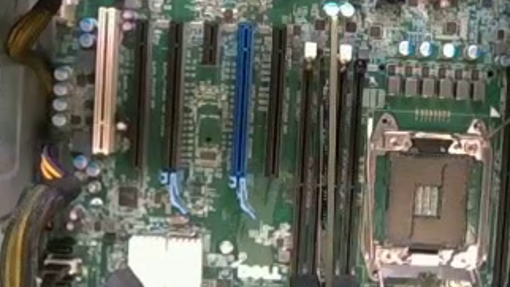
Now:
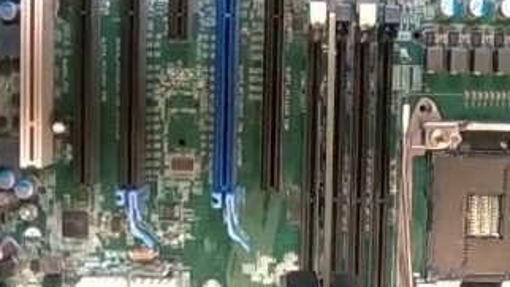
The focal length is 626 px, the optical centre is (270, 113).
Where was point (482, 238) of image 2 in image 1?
[424, 217]
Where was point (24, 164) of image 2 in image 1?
[95, 151]
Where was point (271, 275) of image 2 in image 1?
[270, 238]
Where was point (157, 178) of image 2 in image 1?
[189, 165]
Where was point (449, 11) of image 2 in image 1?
[405, 51]
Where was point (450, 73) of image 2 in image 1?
[405, 96]
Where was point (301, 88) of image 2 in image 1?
[297, 103]
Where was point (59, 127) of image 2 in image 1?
[121, 125]
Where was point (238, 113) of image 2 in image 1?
[250, 119]
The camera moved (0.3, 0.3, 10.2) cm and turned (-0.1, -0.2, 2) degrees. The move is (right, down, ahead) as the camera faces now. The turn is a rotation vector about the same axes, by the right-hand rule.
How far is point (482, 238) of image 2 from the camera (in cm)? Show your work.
In image 1: (424, 217)
Lens distortion: small
With the camera's turn undone = (424, 217) rotated by (0.1, 0.2, -2) degrees = (430, 210)
Parallax in x = 430 - 482 = -52 px
Pixels from centre = 430 - 270 = 160 px
Depth = (focal length · move right - pixels from centre · move ahead) / parallax = (626 · 0.3 - 160 · 10.2) / (-52) = (187.8 - 1632) / (-52) = -1444.2 / (-52) = 27.8 cm
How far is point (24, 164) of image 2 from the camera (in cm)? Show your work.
In image 1: (95, 151)
Lens distortion: small
With the camera's turn undone = (95, 151) rotated by (0.1, 0.2, -2) degrees = (99, 156)
Parallax in x = 99 - 24 = 75 px
Pixels from centre = 99 - 270 = -171 px
Depth = (focal length · move right - pixels from centre · move ahead) / parallax = (626 · 0.3 - (-171) · 10.2) / 75 = (187.8 - (-1744.2)) / 75 = 1932 / 75 = 25.8 cm
